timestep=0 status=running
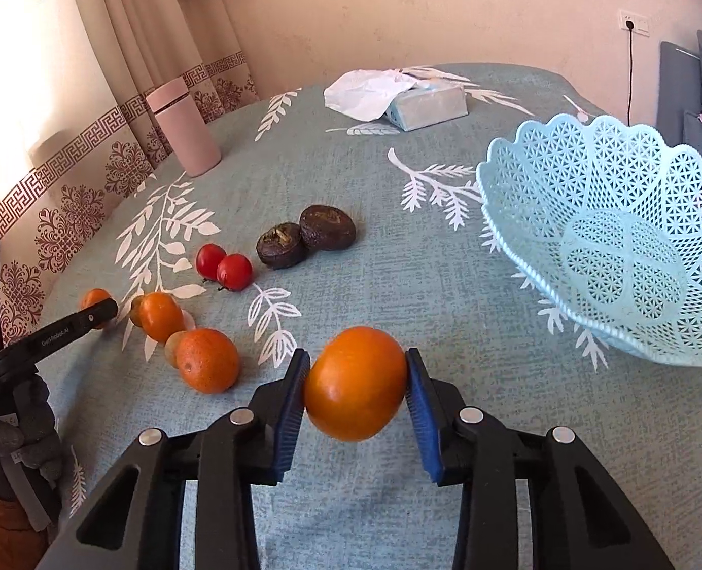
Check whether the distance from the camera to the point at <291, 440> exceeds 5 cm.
yes
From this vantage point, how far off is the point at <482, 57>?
78.8 cm
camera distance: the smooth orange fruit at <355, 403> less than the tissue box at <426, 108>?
yes
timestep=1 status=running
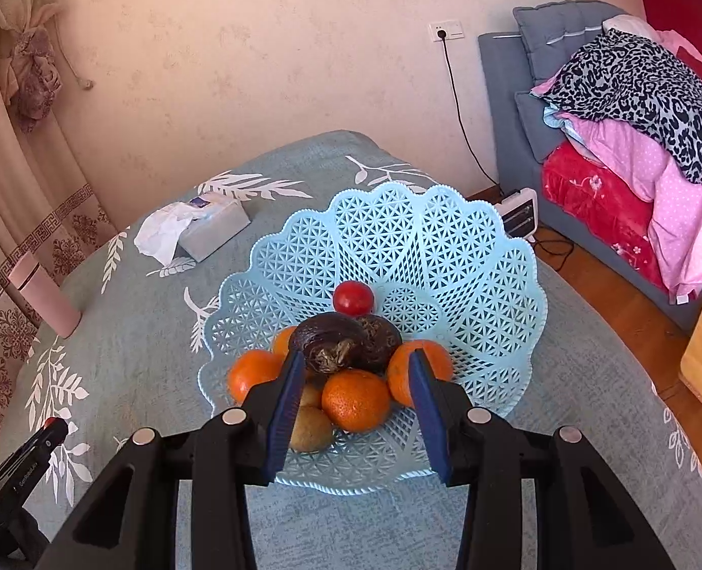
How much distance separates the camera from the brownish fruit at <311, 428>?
14.4 cm
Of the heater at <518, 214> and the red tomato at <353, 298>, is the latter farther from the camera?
no
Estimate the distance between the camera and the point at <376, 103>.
106.1 cm
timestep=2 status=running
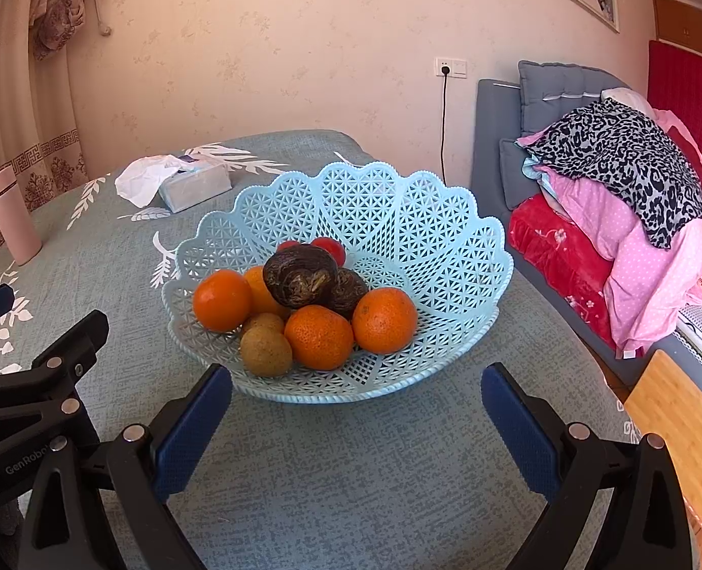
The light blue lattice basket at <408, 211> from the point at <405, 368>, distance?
14.2 cm
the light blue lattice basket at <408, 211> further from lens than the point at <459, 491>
yes
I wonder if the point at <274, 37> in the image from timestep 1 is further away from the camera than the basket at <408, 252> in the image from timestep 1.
yes
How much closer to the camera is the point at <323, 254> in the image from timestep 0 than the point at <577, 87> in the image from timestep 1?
57.5 cm
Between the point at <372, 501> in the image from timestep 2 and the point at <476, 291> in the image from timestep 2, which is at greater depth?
the point at <476, 291> in the image from timestep 2
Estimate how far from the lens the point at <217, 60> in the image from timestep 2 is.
80.0 cm
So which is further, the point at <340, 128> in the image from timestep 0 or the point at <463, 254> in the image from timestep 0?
the point at <340, 128> in the image from timestep 0
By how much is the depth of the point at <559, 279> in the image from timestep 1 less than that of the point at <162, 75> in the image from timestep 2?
55.7 cm
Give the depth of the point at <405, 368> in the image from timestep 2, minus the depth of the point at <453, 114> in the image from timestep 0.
-16.6 cm
